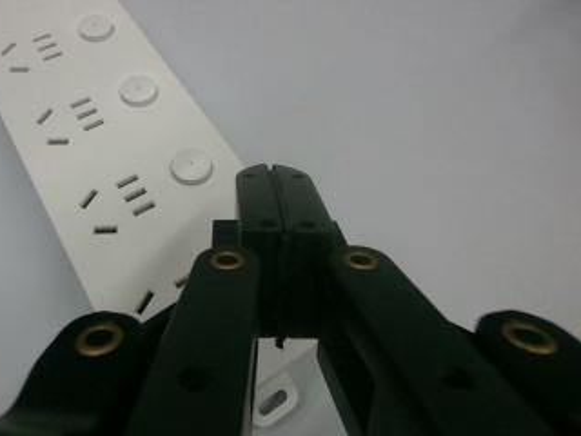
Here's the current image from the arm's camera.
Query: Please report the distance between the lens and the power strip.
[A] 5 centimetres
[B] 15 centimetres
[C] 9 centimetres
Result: B
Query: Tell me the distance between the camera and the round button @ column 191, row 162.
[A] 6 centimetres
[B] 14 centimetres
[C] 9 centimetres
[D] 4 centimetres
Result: B
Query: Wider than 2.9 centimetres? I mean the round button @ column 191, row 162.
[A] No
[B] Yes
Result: A
